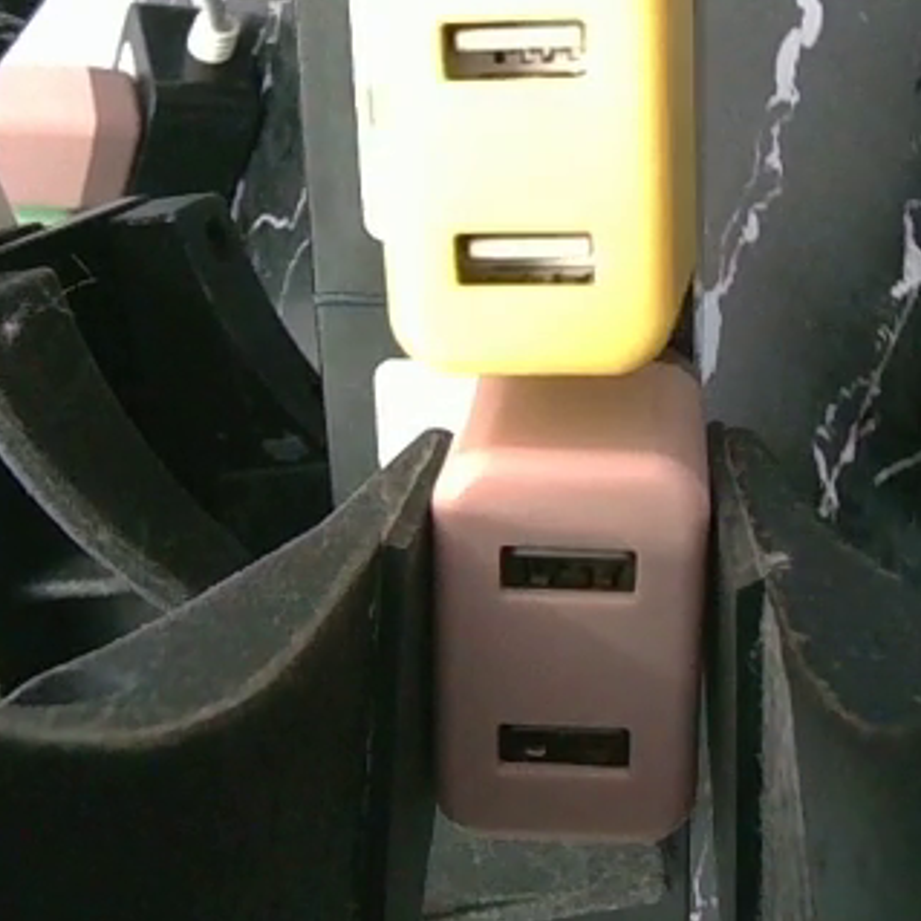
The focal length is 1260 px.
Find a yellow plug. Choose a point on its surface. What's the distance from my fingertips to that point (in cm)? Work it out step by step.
Where the fingertips would meet: at (579, 453), depth ≈ 14.9 cm
Yellow plug: at (529, 4), depth ≈ 10.5 cm
Forward = object depth - fingertip depth = 10.5 - 14.9 = -4.4 cm
Right of the fingertips ≈ -0.2 cm
Down from the fingertips ≈ -4.3 cm
Total distance = sqrt(forward^2 + right^2 + down^2) = sqrt((-4.4)^2 + (-0.2)^2 + (-4.3)^2) = 6.2 cm
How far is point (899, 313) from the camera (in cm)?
18.0
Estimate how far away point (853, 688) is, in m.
0.071
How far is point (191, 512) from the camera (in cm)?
16.3
